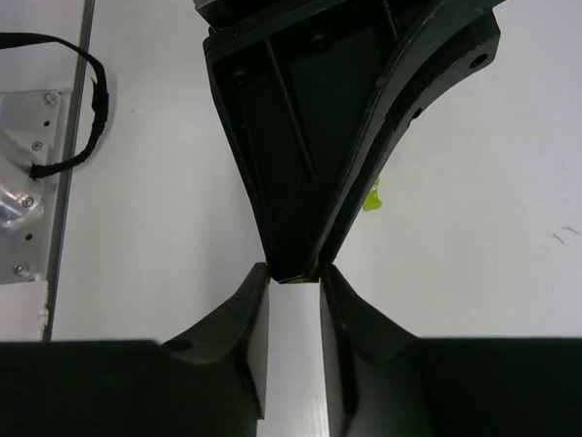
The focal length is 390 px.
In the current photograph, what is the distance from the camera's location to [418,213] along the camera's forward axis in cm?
36.6

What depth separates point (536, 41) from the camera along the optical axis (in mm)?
441

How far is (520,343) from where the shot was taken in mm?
34

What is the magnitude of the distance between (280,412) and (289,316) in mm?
75

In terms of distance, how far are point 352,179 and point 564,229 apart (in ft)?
1.10

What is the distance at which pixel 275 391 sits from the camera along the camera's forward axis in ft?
1.02

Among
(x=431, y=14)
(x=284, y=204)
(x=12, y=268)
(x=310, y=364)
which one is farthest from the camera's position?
(x=12, y=268)

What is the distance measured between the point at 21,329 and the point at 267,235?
0.30 metres

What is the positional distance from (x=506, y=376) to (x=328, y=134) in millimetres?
103

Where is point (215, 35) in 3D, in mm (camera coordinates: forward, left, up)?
(129, 25, 61)

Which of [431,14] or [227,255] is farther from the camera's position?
[227,255]

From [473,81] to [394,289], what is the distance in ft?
0.84

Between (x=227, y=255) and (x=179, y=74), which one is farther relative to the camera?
(x=179, y=74)

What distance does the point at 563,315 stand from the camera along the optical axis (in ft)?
1.09

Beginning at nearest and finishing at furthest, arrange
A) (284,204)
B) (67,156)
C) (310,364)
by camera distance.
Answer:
(284,204)
(310,364)
(67,156)

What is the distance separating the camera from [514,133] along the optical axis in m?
0.40

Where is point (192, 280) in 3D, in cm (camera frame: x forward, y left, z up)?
(34.5, 8.8, -5.5)

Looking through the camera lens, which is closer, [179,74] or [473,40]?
[473,40]

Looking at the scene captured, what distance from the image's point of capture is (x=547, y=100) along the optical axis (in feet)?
1.35

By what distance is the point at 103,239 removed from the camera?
35.8 centimetres

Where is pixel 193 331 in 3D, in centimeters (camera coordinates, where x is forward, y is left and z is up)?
(8.7, 2.2, -2.5)

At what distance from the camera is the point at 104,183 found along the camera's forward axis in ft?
1.24

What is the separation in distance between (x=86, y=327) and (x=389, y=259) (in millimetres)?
271
